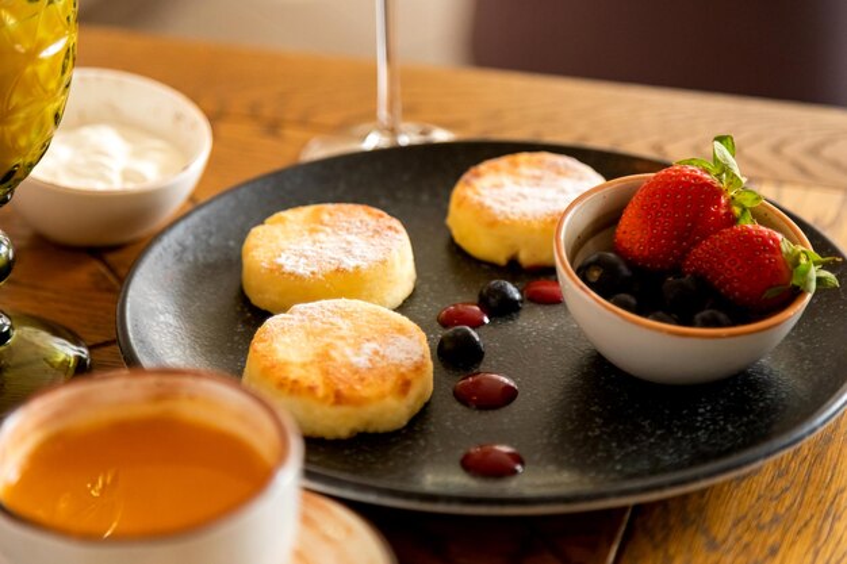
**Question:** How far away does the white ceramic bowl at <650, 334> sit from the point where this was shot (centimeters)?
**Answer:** around 58 centimeters

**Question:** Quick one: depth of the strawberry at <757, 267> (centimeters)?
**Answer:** around 59 centimeters

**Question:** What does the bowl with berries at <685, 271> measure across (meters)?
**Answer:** around 0.10 meters

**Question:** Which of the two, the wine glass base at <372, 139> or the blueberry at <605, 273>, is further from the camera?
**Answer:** the wine glass base

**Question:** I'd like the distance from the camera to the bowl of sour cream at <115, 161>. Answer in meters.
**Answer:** around 0.73 meters

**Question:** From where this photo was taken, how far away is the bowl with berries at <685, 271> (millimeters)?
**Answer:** around 609 millimeters

